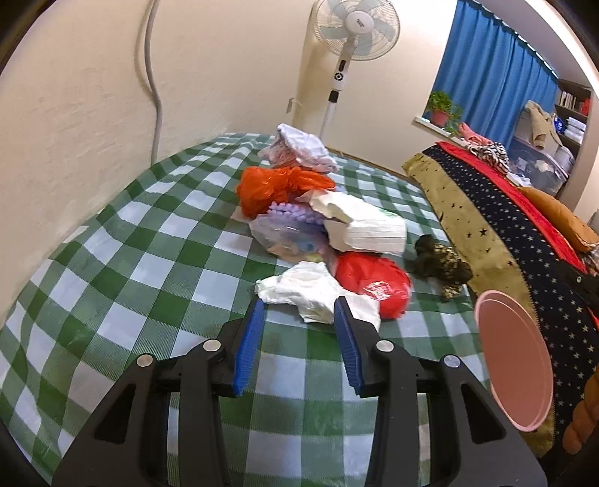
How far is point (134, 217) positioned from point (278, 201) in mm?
155

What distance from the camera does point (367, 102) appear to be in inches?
47.66

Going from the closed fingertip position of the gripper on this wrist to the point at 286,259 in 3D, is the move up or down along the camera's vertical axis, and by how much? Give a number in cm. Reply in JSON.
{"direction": "up", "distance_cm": 2.1}

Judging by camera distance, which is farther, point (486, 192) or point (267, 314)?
point (486, 192)

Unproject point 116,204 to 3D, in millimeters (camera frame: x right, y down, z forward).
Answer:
(-195, -43, 187)

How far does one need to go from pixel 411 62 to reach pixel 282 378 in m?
1.634

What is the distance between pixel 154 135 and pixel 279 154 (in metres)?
0.191

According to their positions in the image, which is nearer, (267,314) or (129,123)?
(267,314)

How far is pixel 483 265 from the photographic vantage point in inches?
16.73

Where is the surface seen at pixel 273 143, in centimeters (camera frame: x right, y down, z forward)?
(-3.3, -13.0, 27.6)

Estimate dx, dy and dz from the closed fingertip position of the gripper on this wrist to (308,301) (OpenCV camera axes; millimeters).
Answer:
(7, 9, 45)

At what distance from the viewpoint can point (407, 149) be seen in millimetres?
1365

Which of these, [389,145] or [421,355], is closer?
[421,355]

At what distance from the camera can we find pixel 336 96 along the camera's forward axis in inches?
41.27

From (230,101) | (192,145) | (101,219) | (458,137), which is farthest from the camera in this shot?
(458,137)

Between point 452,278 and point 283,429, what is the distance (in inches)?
9.24

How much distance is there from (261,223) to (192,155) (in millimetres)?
238

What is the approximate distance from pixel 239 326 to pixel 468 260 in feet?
2.115

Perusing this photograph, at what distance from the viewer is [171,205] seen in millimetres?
228

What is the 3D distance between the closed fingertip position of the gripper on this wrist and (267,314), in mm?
54

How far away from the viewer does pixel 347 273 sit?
0.667 feet

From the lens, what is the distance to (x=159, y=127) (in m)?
0.260

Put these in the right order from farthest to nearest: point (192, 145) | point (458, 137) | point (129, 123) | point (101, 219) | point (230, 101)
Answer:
1. point (458, 137)
2. point (230, 101)
3. point (192, 145)
4. point (129, 123)
5. point (101, 219)

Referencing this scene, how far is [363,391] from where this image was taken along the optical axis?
63 millimetres

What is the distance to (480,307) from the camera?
0.275 m

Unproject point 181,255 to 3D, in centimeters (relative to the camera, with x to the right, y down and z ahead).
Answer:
(-10.6, 1.0, 18.7)

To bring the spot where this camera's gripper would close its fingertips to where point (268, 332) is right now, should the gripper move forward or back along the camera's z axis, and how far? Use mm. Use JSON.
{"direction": "forward", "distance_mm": 32}
